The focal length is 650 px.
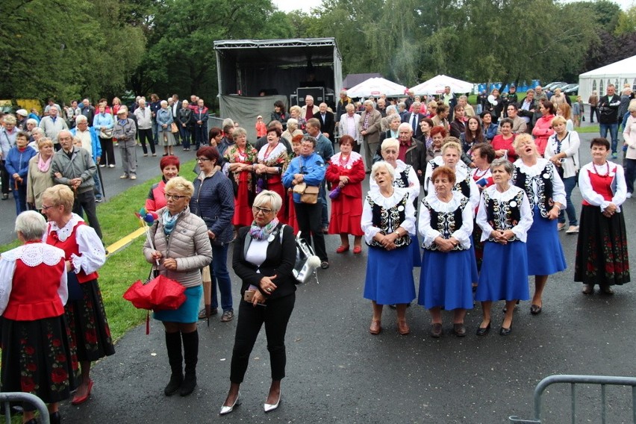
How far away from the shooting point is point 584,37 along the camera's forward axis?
55.0m

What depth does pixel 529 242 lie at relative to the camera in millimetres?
7070

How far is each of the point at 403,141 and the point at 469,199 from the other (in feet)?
12.2

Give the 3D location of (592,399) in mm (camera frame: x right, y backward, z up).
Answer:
(2200, -5180, -1506)

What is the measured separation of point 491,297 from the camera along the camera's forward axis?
6.52 meters

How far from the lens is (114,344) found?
21.7 ft

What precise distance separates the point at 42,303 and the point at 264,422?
1905mm

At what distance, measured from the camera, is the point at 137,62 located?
1657 inches

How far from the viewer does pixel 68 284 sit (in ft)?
17.4

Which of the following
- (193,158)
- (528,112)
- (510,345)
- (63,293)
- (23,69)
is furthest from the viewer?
(23,69)

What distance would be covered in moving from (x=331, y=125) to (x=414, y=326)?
10.2 m

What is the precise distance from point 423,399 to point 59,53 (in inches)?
1052

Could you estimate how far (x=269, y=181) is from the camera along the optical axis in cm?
985

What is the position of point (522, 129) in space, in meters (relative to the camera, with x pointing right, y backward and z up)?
(3.84, -12.12, 1.55)

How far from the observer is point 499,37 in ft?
158

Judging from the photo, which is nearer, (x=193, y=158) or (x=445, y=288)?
(x=445, y=288)

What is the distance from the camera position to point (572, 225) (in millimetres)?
10266

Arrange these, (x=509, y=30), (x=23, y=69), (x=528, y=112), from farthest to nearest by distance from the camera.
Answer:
1. (x=509, y=30)
2. (x=23, y=69)
3. (x=528, y=112)

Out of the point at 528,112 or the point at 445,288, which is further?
the point at 528,112

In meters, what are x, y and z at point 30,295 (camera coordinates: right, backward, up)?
(-2.12, -4.77, -0.61)

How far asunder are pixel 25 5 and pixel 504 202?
2506 centimetres

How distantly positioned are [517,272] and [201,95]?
48.5m

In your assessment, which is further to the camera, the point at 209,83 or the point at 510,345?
the point at 209,83
